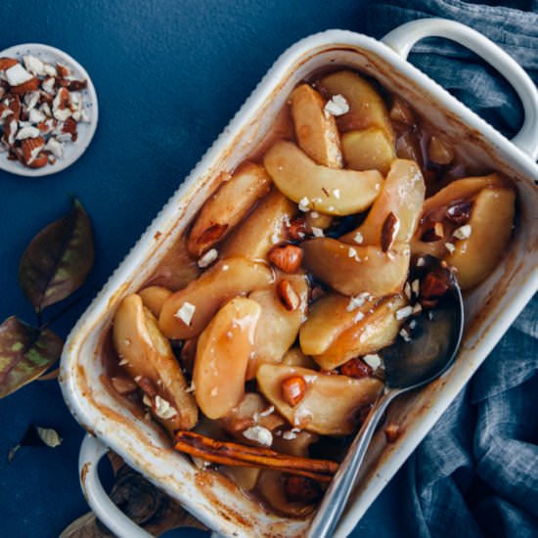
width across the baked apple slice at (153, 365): 0.022 m
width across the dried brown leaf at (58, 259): 0.034 m
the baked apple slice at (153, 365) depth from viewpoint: 0.479 m
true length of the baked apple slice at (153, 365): 0.068 m
